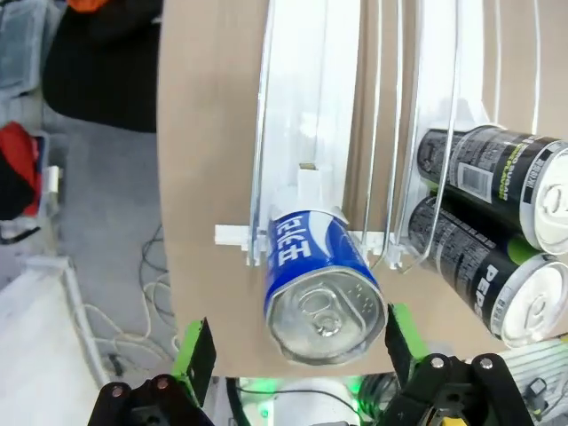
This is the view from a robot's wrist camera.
In this image, the depth of the spot at [187, 296] is roughly 11.2 inches.
The picture puts the dispenser at [302, 90] at a depth of 8.9 inches.
The camera sees the spot at [40, 211] at a depth of 39.4 inches.
The spot at [139, 336] has a depth from the camera of 54.1 inches.
The spot at [27, 213] has a depth from the camera of 37.8 inches.
From where the picture was taken, the spot at [122, 232] is about 47.4 inches away.
Comparing how far the spot at [496, 130] and the spot at [426, 35] are from the camera, the farther is the spot at [426, 35].
Between the spot at [426, 35] and the dispenser at [302, 90], the distance is 4.6 inches.
